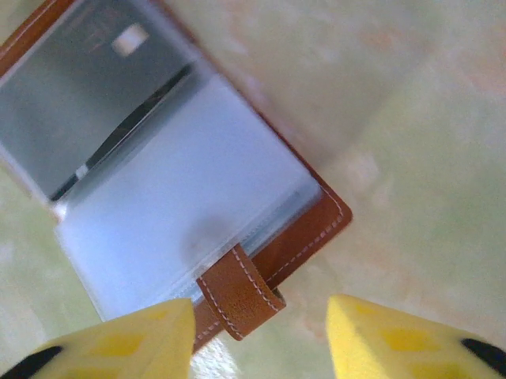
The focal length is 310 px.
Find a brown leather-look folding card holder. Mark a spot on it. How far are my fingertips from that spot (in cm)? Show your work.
Where the fingertips would meet: at (261, 310), depth ≈ 9.3 cm
Brown leather-look folding card holder: at (178, 193), depth ≈ 11.7 cm
Forward = object depth - fingertip depth = 11.7 - 9.3 = 2.4 cm
Right of the fingertips ≈ -3.1 cm
Down from the fingertips ≈ -3.5 cm
Total distance = √(forward² + right² + down²) = √(2.4² + (-3.1)² + (-3.5)²) = 5.3 cm
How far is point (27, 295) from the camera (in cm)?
14.7
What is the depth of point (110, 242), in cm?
11.9
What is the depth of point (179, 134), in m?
0.12
